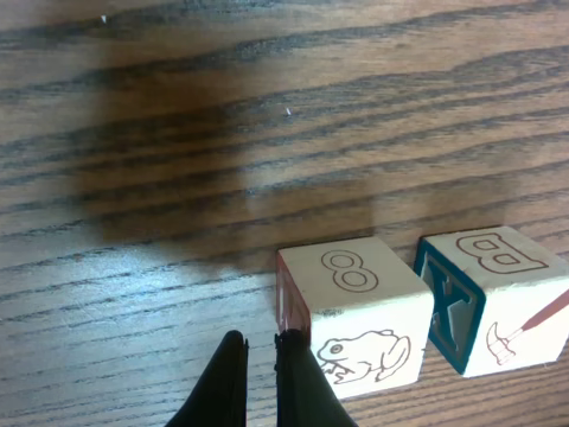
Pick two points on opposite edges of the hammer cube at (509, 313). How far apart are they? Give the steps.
Actual span ≈ 4.0 cm
Edges: (493, 227), (519, 367)
Span in pixels = √((519 - 493)² + (367 - 227)²) = 142 px
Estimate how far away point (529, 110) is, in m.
0.106
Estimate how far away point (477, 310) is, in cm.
9.6
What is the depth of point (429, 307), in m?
0.090
